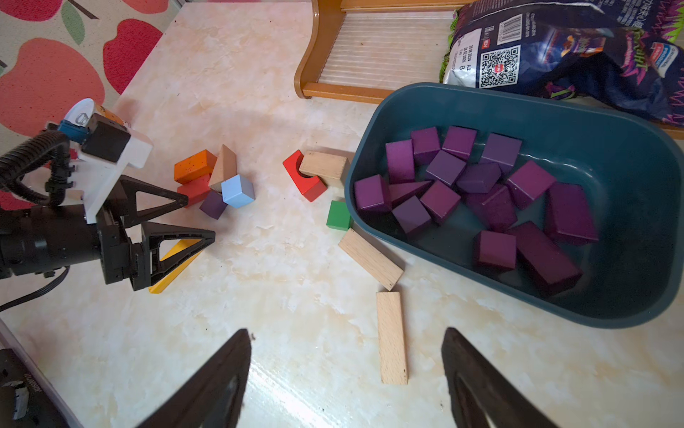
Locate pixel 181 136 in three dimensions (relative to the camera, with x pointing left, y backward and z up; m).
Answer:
(0.298, -0.438, 0.118)

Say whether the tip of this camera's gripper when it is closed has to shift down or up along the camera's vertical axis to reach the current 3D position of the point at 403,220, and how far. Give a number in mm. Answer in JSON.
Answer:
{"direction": "up", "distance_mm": 36}

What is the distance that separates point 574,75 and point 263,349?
0.417 meters

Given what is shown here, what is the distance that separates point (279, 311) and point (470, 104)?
0.302m

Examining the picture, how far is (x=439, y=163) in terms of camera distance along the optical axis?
25.8cm

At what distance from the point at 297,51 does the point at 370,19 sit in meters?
0.135

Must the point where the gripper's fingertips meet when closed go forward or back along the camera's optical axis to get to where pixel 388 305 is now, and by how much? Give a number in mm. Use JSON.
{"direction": "forward", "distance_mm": 149}

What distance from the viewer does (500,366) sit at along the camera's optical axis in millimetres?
216

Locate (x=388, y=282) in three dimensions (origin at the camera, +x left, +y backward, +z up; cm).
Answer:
(-4.7, -25.1, -7.4)

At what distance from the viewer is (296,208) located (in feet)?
1.067

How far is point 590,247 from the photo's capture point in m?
0.224

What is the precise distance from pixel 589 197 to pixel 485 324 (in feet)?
0.511

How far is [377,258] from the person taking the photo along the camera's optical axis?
262mm

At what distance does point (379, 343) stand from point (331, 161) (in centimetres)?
19.7

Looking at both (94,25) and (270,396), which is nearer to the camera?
(270,396)

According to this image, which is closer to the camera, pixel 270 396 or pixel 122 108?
pixel 270 396

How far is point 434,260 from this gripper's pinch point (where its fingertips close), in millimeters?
125

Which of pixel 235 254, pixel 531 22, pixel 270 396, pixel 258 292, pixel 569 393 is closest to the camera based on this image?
pixel 569 393

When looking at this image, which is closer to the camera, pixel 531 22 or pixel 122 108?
pixel 531 22

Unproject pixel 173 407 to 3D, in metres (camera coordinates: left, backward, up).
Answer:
(0.044, -0.062, -0.049)

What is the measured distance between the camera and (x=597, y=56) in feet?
0.660

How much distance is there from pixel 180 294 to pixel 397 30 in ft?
1.599

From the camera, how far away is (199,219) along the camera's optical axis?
1.190ft

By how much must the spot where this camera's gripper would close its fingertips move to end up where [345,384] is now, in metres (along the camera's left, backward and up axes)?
(-0.001, -0.148, -0.118)

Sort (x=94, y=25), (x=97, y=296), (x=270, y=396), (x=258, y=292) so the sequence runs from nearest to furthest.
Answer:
(x=270, y=396) < (x=258, y=292) < (x=97, y=296) < (x=94, y=25)

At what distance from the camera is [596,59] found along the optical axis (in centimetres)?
20.3

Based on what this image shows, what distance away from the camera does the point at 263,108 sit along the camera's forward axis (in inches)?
15.96
